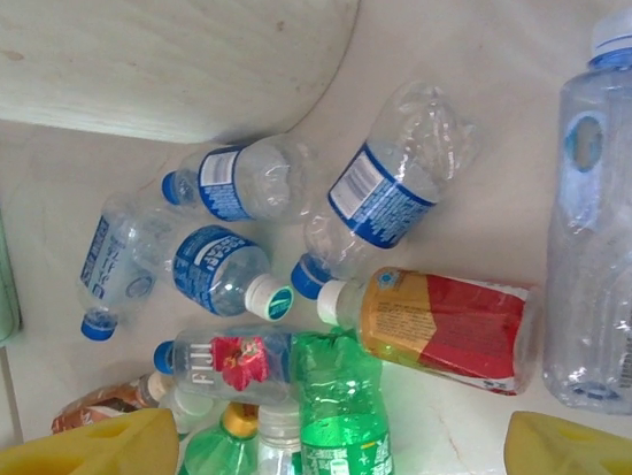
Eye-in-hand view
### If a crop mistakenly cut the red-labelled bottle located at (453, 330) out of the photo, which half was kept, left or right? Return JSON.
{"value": "left"}

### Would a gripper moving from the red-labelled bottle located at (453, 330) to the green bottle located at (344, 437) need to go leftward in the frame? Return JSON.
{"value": "yes"}

